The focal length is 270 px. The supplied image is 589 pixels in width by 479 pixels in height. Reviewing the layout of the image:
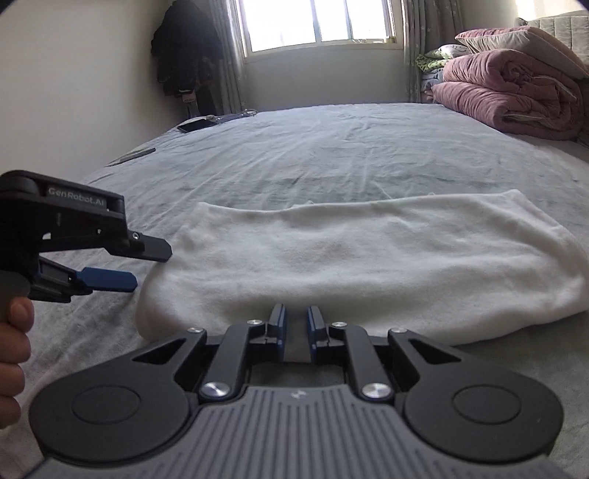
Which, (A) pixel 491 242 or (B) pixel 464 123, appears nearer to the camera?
(A) pixel 491 242

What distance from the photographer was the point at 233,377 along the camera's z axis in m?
0.062

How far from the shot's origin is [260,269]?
0.635ft

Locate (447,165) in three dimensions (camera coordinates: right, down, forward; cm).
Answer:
(25.3, -13.2, 39.7)

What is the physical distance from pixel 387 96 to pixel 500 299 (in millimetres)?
2434

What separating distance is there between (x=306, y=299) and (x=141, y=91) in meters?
2.378

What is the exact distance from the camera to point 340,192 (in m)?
0.341

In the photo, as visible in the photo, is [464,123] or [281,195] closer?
[281,195]

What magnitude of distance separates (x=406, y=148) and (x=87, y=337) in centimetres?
57.8

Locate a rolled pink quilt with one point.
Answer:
(512,100)

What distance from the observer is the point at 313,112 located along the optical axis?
1105 millimetres

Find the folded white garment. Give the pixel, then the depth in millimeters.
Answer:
(368, 265), 189 millimeters

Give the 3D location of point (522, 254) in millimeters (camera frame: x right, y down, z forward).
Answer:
(183, 8, 166)

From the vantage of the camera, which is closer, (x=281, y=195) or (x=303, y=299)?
(x=303, y=299)

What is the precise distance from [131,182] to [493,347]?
2.368 feet

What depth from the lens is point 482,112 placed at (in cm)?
71.3

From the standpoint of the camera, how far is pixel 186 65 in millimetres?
1786

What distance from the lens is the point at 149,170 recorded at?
637 mm

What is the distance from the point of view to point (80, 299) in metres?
0.212
